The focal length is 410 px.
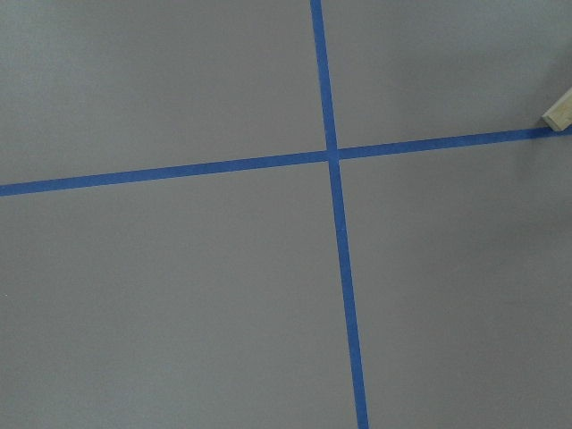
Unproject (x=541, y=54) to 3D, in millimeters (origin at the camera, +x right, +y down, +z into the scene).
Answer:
(240, -153, 388)

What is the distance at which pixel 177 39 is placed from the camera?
38.3cm

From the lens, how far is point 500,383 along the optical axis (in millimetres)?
383

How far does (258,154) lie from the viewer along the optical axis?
0.383 metres

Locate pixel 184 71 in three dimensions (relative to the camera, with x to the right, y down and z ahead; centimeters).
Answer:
(-9.4, -13.4, 38.3)

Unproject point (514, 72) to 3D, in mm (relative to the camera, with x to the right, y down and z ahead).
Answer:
(214, -134, 387)

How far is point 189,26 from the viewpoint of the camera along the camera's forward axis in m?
0.384

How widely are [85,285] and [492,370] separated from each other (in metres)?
0.383

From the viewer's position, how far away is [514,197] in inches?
15.17

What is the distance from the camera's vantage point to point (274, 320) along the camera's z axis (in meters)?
0.381

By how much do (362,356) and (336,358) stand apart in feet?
0.079

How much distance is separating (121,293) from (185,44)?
0.237 meters

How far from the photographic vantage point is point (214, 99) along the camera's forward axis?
38.3 centimetres

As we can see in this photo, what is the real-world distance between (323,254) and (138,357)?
0.635 feet

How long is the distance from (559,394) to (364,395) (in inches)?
7.19

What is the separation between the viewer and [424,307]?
38.4 cm

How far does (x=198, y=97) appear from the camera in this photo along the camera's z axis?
38.3 centimetres

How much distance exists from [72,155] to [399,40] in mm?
321
